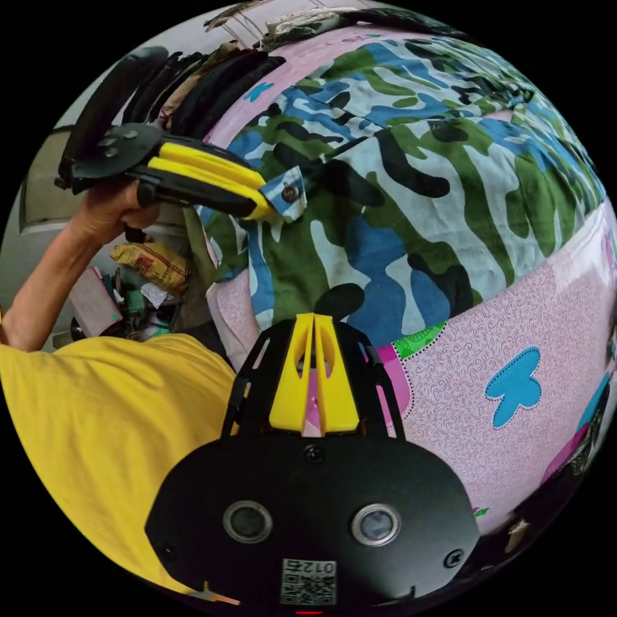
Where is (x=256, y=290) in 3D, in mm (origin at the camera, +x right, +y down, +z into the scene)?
(-69, -32, 227)

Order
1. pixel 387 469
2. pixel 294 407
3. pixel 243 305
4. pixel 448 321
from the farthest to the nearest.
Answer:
pixel 243 305, pixel 448 321, pixel 294 407, pixel 387 469

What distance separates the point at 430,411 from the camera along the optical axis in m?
0.159

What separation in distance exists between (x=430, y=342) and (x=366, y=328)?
0.070 meters

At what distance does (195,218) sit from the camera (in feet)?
1.053

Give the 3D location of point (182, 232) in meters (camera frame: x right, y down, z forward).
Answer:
(-1.562, -1.017, 1.748)

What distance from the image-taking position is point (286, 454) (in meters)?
0.044

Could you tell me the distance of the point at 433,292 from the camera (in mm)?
134

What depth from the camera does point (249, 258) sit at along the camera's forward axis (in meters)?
0.234

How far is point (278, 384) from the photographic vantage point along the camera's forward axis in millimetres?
72

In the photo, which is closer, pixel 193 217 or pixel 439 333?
pixel 439 333

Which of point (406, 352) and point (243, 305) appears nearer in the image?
point (406, 352)

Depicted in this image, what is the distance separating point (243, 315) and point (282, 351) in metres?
0.184

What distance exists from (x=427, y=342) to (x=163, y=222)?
2.484 meters

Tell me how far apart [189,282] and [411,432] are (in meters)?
2.372

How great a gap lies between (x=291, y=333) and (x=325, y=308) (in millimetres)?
87

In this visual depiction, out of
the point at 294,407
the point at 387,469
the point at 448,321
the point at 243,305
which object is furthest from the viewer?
the point at 243,305

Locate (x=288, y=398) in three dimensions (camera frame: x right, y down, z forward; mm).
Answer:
(-9, 33, 67)

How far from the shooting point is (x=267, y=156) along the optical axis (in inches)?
8.64

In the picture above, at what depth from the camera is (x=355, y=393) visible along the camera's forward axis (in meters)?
0.069

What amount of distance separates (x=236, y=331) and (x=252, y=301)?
0.212 ft

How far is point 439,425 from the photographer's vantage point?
0.515 feet

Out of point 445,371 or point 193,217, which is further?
point 193,217
